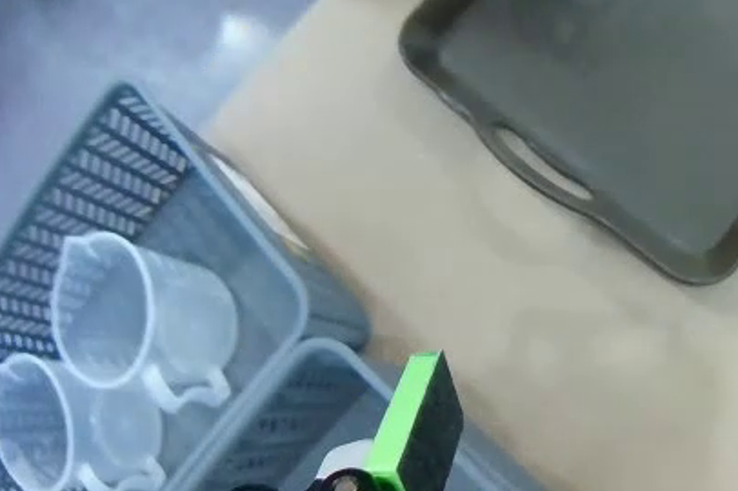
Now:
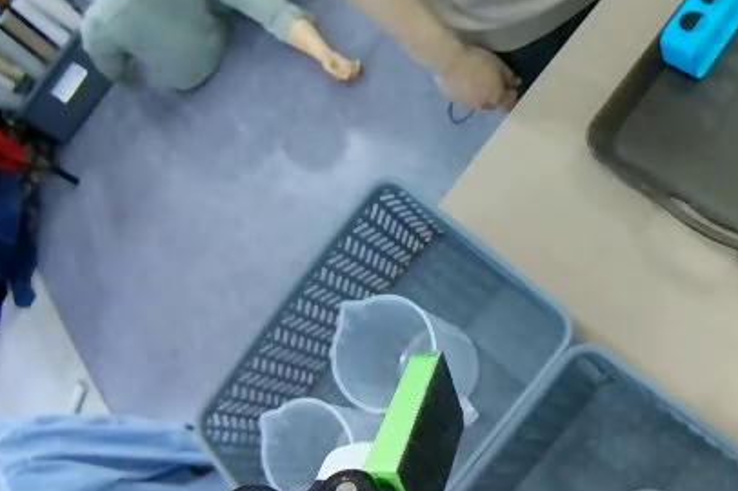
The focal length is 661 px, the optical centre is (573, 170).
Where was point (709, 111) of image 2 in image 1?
[569, 19]
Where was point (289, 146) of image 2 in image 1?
[163, 32]
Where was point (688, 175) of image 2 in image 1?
[527, 101]
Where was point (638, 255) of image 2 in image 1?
[449, 202]
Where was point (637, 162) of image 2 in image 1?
[463, 77]
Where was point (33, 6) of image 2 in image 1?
out of view
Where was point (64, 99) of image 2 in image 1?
out of view
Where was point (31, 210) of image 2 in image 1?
out of view
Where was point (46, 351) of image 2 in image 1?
out of view
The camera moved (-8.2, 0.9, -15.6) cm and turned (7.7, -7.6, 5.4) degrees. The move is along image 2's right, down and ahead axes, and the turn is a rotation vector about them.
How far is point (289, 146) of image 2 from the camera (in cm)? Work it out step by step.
In image 1: (163, 32)
Lens distortion: too large to triangulate
Depth ≈ 192.4 cm
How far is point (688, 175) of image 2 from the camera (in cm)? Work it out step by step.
In image 1: (527, 101)
Lens distortion: small
Corrected for the turn = (527, 101) rotated by (-7.7, 7.6, -5.4) degrees = (613, 191)
Disparity in x = 613 − 688 = -75 px
Pixels from centre = 613 − 573 = 40 px
Depth = (focal length × move right − pixels from centre × move ahead) ÷ disparity = (661 × (-8.2) − 40 × (-15.6)) ÷ (-75) = (-5420.2 − (-624)) ÷ (-75) = -4796.2 ÷ (-75) = 63.9 cm
